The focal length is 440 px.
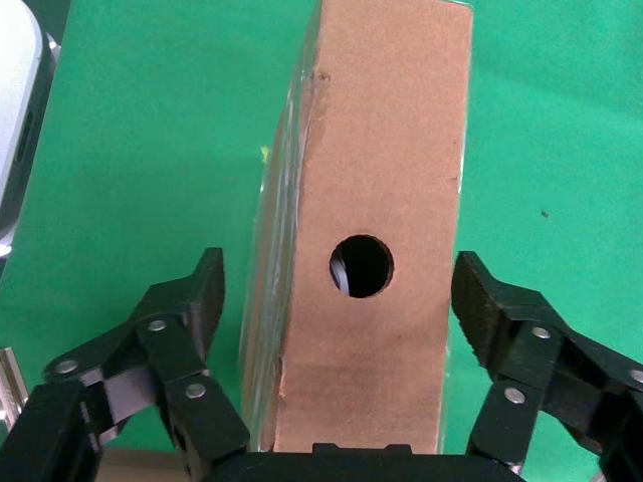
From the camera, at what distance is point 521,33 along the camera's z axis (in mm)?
420

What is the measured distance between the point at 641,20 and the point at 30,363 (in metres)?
0.645

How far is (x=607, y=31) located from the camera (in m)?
0.433

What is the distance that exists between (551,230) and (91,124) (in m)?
0.421

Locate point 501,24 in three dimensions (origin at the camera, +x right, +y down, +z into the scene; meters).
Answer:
(0.171, -0.205, 0.418)

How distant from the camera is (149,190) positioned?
14.42 inches

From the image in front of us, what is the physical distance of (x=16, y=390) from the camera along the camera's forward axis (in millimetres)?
335

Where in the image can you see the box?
[368, 231]

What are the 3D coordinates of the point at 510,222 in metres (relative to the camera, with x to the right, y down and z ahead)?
(0.176, -0.017, 0.409)

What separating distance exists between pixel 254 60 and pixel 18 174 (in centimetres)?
21.6

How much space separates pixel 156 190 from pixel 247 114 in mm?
101

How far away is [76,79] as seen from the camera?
0.362 m

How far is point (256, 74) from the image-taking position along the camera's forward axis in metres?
0.382

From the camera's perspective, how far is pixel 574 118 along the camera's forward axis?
0.423 metres

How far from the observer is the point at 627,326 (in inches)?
16.54
